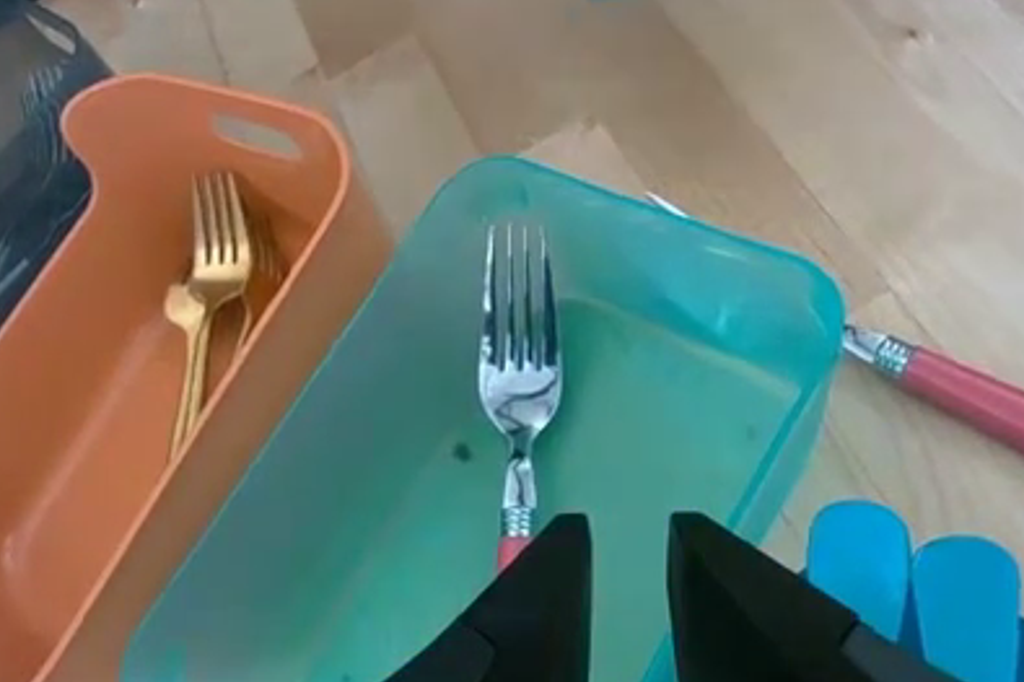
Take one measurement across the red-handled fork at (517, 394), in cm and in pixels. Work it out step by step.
Real size: about 2.7 cm
Edges: (478, 394), (561, 394)
Size in the image = 561 - 478 = 83 px
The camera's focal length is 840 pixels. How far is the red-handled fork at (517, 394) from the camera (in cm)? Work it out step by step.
Distance from the camera = focal length * real size / size in the image = 840 * 2.7 / 83 = 27.3 cm
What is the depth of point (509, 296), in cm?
27.0
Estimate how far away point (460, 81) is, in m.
0.363
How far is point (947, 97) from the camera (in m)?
0.290
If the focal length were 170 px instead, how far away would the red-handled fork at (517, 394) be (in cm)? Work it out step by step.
Distance from the camera = focal length * real size / size in the image = 170 * 2.7 / 83 = 5.5 cm
